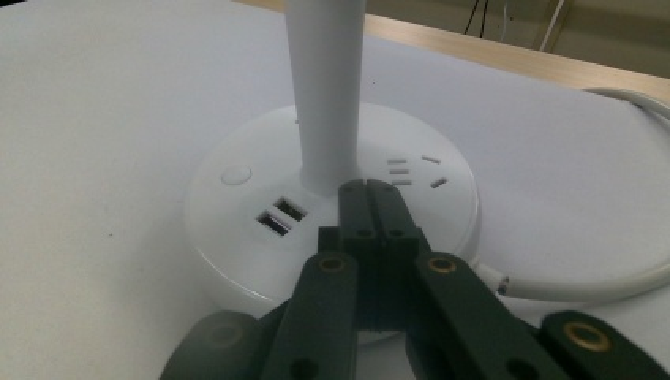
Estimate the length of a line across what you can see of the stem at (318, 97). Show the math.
Physical size ~ 2.0 cm
Edge pixels: (294, 97), (359, 97)
Size in the image = 359 - 294 = 65 px
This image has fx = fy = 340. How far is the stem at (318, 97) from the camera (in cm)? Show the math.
Depth = focal length * physical size / size in the image = 340 * 2.0 / 65 = 10.5 cm
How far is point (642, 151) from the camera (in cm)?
18.9
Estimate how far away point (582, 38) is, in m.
1.097
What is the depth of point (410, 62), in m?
0.267
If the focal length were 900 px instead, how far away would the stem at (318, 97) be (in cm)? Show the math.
Depth = focal length * physical size / size in the image = 900 * 2.0 / 65 = 27.7 cm
